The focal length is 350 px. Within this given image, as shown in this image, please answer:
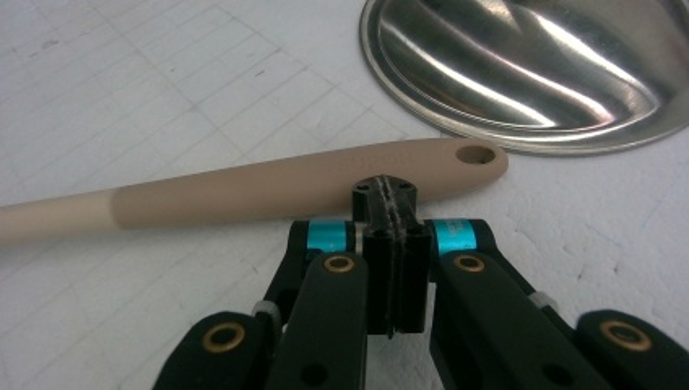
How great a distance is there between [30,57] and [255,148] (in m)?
0.151

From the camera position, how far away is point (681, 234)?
0.336 ft

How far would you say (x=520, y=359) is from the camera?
0.148 ft

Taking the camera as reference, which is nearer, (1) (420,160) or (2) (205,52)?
(1) (420,160)

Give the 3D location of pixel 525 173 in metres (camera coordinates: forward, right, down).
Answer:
(0.118, 0.061, -0.007)

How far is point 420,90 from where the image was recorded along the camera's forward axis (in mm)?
138

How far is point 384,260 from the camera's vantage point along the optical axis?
71 millimetres

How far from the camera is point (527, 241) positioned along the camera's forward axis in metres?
0.106

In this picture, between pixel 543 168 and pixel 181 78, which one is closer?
pixel 543 168

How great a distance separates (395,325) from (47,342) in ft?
0.351

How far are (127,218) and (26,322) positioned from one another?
45mm

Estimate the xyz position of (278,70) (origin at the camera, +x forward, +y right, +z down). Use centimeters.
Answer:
(15.8, -2.9, -5.5)

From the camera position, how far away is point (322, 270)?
6.4 centimetres

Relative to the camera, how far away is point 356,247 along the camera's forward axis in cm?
7.4

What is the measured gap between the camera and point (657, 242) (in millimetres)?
102

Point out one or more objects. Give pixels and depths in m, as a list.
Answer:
- spatula handle [244,190]: 0.100 m

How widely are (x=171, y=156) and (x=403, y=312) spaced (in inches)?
4.36

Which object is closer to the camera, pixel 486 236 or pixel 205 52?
pixel 486 236
